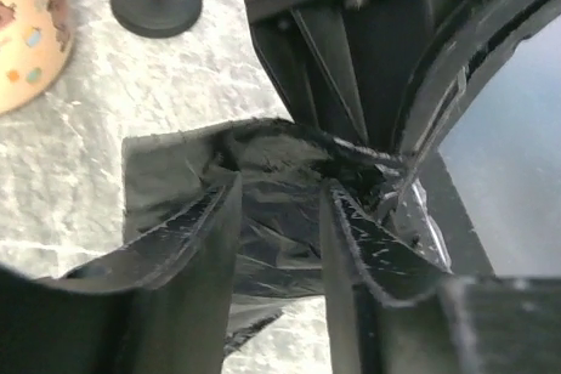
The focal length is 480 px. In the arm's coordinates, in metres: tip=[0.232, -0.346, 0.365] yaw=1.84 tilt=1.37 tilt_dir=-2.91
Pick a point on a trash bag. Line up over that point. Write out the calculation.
Trash bag: pixel (283, 159)
Going straight down, the gripper lands at: (279, 191)
Offset right in the image ≈ 0.000 m
Offset up in the image ≈ 0.007 m
Image right, in the arm's axes = (cos(yaw), sin(yaw)) = (cos(1.84), sin(1.84)) = (-0.266, 0.964)
Image up, in the arm's axes = (-sin(yaw), cos(yaw)) = (-0.964, -0.266)
Move = offset right × image right + offset up × image up = 0.000 × (-0.266, 0.964) + 0.007 × (-0.964, -0.266) = (-0.007, -0.002) m
Target = tip + move = (0.232, -0.346) + (-0.007, -0.002) = (0.225, -0.348) m
Length of the move = √((-0.007)² + (-0.002)²) = 0.007 m
Lined up to begin with (within 0.02 m)? 0.007 < 0.02, so yes
